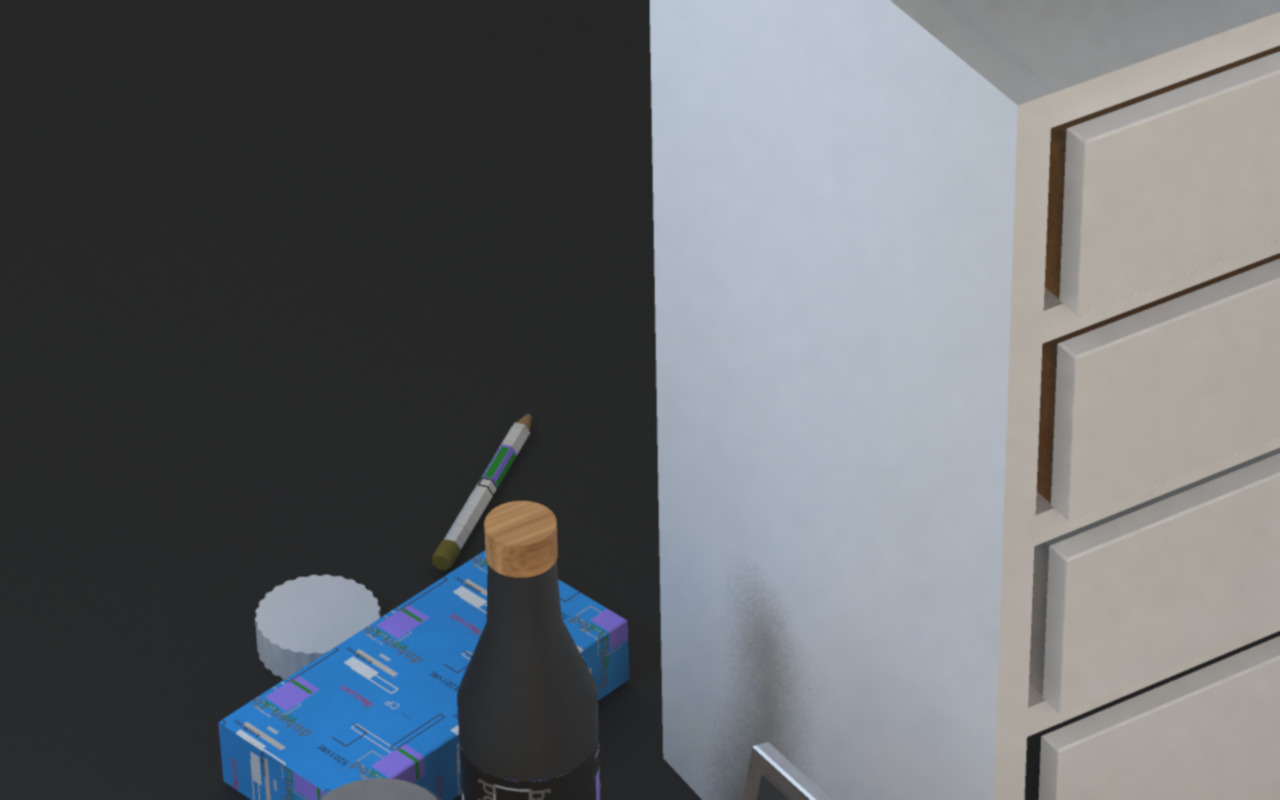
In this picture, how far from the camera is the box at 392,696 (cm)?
229 cm.
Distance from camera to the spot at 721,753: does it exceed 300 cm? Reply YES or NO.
NO.
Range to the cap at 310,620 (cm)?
236 cm.
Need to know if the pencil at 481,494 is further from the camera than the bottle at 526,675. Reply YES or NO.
YES.
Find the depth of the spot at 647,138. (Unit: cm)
272 cm.
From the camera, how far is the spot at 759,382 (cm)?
209 cm.
